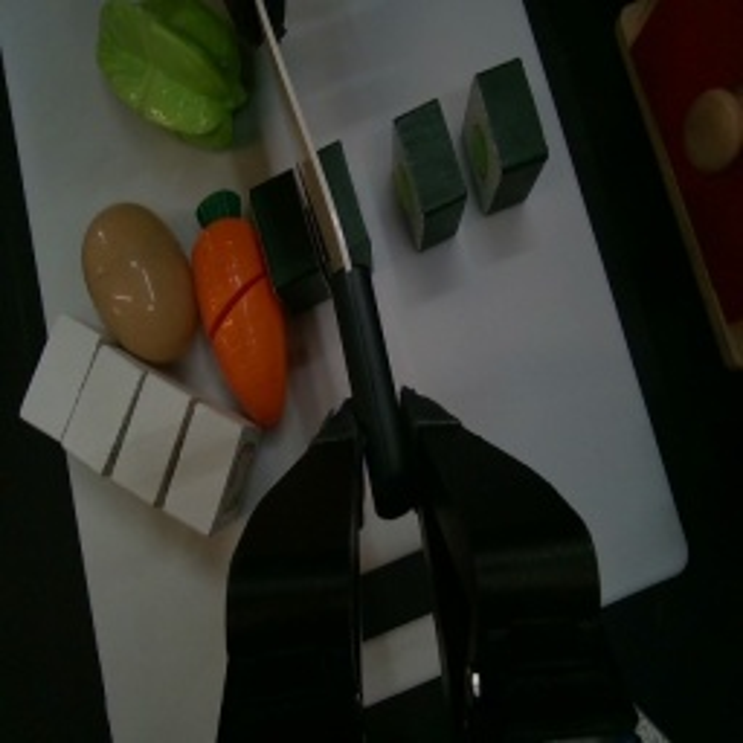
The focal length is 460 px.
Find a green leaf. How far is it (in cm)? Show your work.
Position in the image: (175, 59)
Edge pixels: (103, 74), (242, 74)
Size in the image = 242 − 103 = 139 px
True size ≈ 7.0 cm
Distance from the camera = focal length × true size ÷ size in the image = 460 × 7.0 ÷ 139 = 23.2 cm
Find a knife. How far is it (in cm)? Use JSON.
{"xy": [375, 378], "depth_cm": 12.1}
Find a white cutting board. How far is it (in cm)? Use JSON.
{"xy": [552, 407], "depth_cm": 23.3}
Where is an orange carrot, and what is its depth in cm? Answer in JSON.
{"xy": [239, 314], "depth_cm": 21.4}
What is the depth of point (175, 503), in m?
0.20
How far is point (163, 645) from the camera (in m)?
0.23
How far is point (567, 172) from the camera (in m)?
0.25
